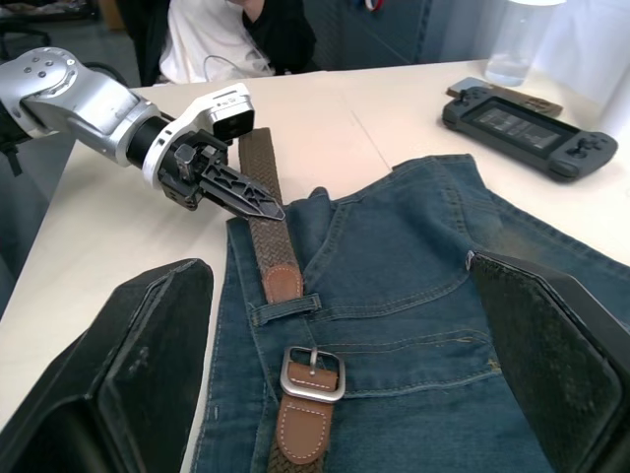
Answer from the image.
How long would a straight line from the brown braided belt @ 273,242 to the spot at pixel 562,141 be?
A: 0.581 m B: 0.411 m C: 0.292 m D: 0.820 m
B
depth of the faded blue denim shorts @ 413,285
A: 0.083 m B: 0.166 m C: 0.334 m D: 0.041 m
C
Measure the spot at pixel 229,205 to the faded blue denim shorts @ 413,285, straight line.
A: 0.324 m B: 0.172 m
B
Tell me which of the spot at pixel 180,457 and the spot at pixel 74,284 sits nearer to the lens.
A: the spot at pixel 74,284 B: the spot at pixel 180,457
B
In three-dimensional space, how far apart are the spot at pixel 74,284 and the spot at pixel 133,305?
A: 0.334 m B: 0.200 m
A
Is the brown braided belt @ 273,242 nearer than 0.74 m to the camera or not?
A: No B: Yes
B
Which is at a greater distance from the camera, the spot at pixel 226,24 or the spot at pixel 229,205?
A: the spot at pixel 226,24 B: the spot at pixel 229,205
A
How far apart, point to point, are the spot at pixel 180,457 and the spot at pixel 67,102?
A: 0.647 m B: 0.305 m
B
